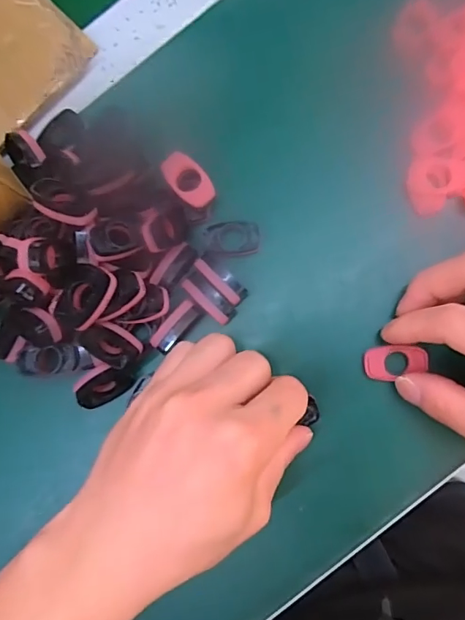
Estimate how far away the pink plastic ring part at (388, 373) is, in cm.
26.0
